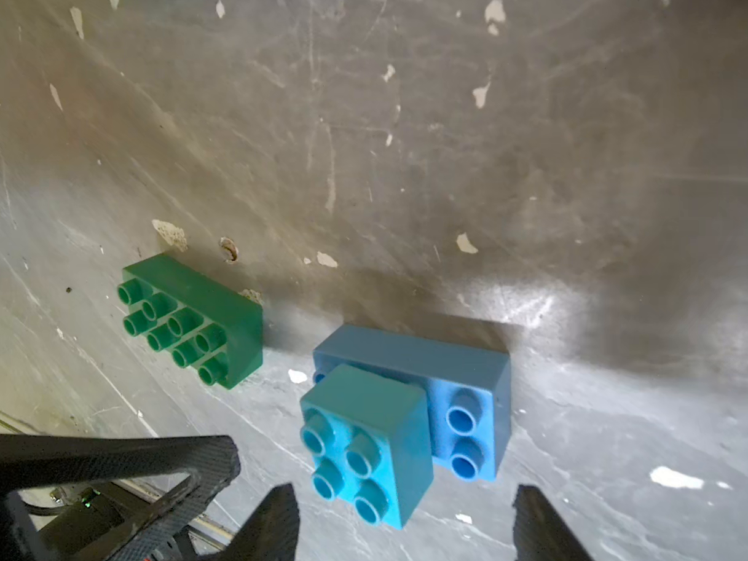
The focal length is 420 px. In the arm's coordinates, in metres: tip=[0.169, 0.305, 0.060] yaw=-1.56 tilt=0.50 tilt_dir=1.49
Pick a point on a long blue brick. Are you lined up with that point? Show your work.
Long blue brick: at (463, 376)
Where the gripper would land: (451, 419)
Error right in the picture ~ 0.001 m
Error up in the picture ~ 0.010 m
Picture right, in the arm's axes = (cos(yaw), sin(yaw)) = (cos(-1.56), sin(-1.56)) = (0.011, -1.000)
Picture up, in the arm's axes = (-sin(yaw), cos(yaw)) = (1.000, 0.011)
Move = error right * picture right + error up * picture up = 0.001 * (0.011, -1.000) + 0.010 * (1.000, 0.011) = (0.010, -0.001) m
Goal = tip + move = (0.169, 0.305) + (0.010, -0.001) = (0.179, 0.304) m
Length of the move = sqrt(0.010**2 + (-0.001)**2) = 0.010 m
Lined up (within 0.02 m)? 0.010 < 0.02, so yes
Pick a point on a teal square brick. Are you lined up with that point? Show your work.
Teal square brick: at (365, 415)
Where the gripper would land: (451, 419)
Error right in the picture ~ -0.018 m
Error up in the picture ~ 0.006 m
Picture right, in the arm's axes = (cos(yaw), sin(yaw)) = (cos(-1.56), sin(-1.56)) = (0.011, -1.000)
Picture up, in the arm's axes = (-sin(yaw), cos(yaw)) = (1.000, 0.011)
Move = error right * picture right + error up * picture up = -0.018 * (0.011, -1.000) + 0.006 * (1.000, 0.011) = (0.006, 0.018) m
Goal = tip + move = (0.169, 0.305) + (0.006, 0.018) = (0.175, 0.323) m
Length of the move = sqrt(0.006**2 + 0.018**2) = 0.019 m
Lined up (within 0.02 m)? 0.019 < 0.02, so yes
